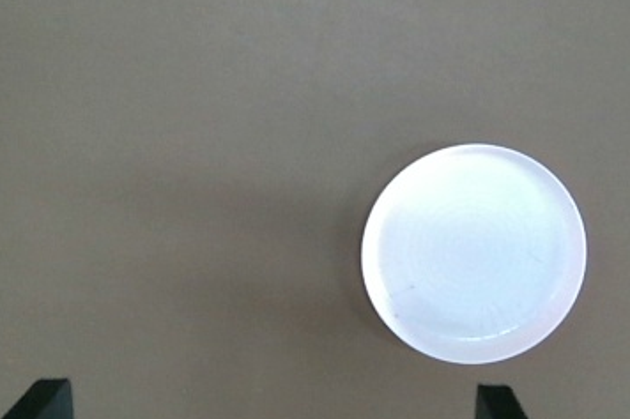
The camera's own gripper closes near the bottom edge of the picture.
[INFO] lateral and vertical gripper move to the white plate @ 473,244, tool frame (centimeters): 13.9 to the right, 6.7 down
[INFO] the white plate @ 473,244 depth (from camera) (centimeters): 57.9
